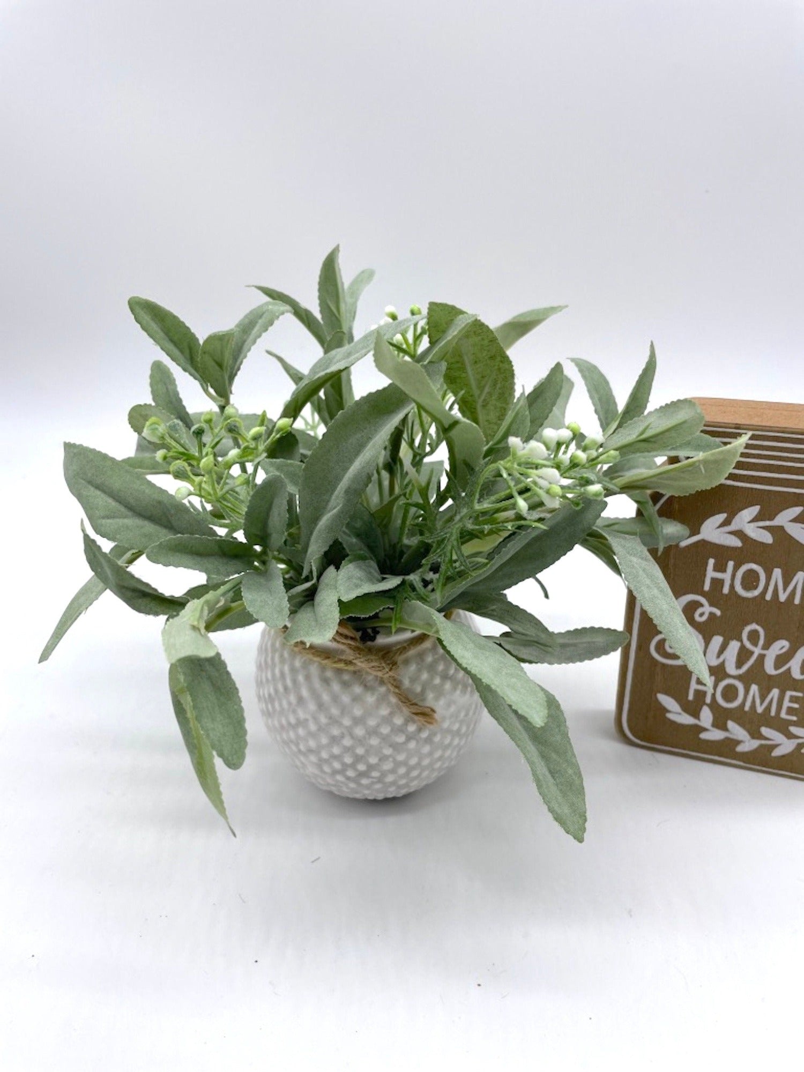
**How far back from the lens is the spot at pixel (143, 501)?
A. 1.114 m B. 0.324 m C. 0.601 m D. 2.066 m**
C. 0.601 m

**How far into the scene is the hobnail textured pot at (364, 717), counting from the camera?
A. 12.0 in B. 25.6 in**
B. 25.6 in

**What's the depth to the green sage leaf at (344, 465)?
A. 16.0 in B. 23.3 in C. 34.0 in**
B. 23.3 in

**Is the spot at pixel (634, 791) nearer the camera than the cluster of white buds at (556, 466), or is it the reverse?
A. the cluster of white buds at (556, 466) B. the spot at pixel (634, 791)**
A. the cluster of white buds at (556, 466)

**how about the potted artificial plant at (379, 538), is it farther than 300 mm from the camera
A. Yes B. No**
A. Yes

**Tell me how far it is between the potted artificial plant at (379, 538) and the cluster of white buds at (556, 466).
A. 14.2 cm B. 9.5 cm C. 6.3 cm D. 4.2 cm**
B. 9.5 cm

